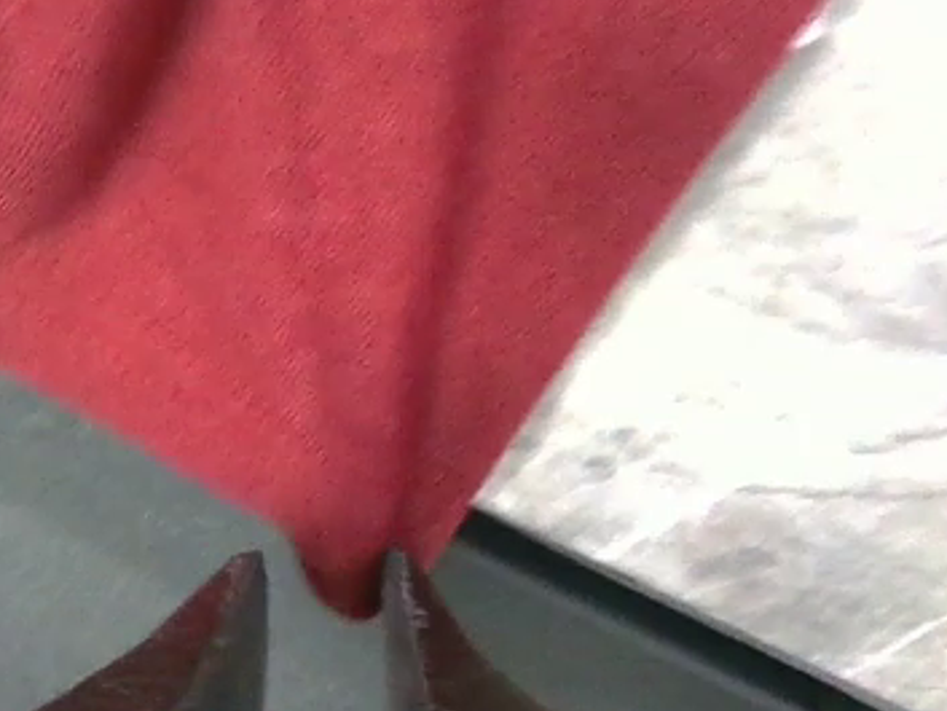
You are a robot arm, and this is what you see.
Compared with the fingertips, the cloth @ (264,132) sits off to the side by 0.6 centimeters to the left.
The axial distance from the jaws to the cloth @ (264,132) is 2.4 centimeters.
